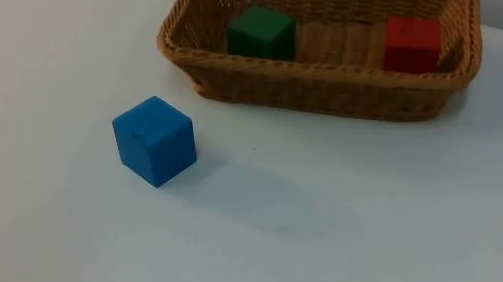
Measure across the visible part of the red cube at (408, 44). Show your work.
True span ≈ 4.7 cm
Edge pixels: (386, 42), (439, 48)
Span in the image = √((439 - 386)² + (48 - 42)²) = 53 px
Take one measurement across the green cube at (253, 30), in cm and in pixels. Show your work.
True span ≈ 6.5 cm
Edge pixels: (228, 29), (295, 34)
Span in the image = √((295 - 228)² + (34 - 29)²) = 67 px
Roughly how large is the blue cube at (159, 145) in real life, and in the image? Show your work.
True span ≈ 6.7 cm
Edge pixels: (134, 108), (178, 173)
Span in the image = √((178 - 134)² + (173 - 108)²) = 78 px
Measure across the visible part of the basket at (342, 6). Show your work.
True span ≈ 29.1 cm
Edge pixels: (158, 44), (480, 44)
Span in the image = 480 - 158 = 322 px
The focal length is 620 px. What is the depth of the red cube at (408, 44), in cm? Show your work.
Depth = focal length × true span / span in the image = 620 × 4.7 / 53 = 55.0 cm
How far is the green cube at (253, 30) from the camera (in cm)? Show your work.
Depth = focal length × true span / span in the image = 620 × 6.5 / 67 = 60.1 cm
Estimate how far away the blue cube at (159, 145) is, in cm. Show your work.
Depth = focal length × true span / span in the image = 620 × 6.7 / 78 = 53.3 cm
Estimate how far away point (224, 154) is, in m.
0.577
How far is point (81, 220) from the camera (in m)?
0.527
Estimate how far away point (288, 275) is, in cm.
48.4
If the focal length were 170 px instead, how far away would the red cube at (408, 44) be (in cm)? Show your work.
Depth = focal length × true span / span in the image = 170 × 4.7 / 53 = 15.1 cm
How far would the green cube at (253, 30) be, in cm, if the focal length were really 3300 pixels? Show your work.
Depth = focal length × true span / span in the image = 3300 × 6.5 / 67 = 320.1 cm
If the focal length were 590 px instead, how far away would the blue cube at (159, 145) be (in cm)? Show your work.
Depth = focal length × true span / span in the image = 590 × 6.7 / 78 = 50.7 cm
